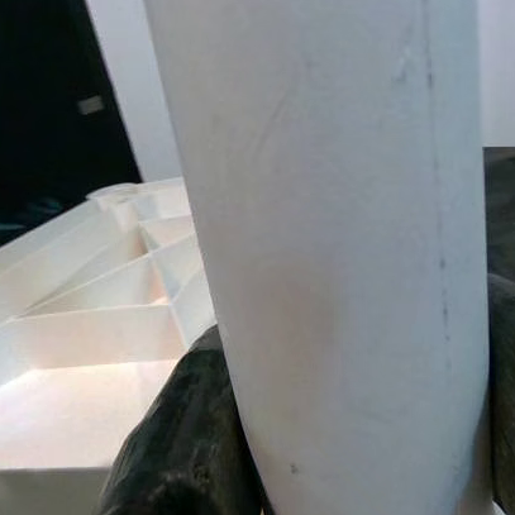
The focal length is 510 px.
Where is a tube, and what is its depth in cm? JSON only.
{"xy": [335, 213], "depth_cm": 5.4}
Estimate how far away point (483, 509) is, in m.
0.071
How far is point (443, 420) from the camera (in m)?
0.062
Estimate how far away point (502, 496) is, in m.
0.068
